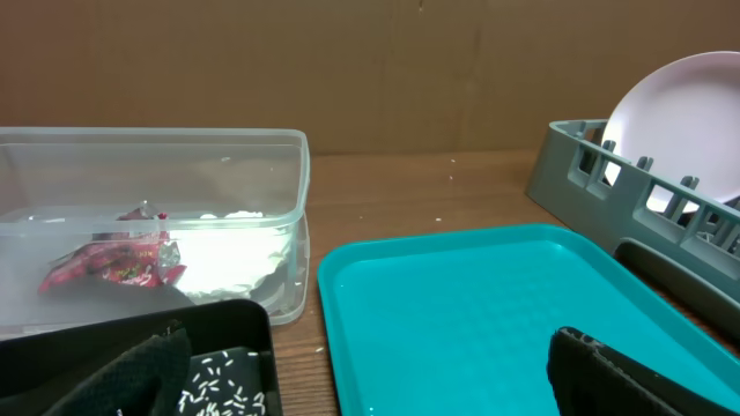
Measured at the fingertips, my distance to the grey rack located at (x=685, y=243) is 0.390 m.
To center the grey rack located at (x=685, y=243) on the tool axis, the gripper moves 0.295 m to the right and 0.110 m down.
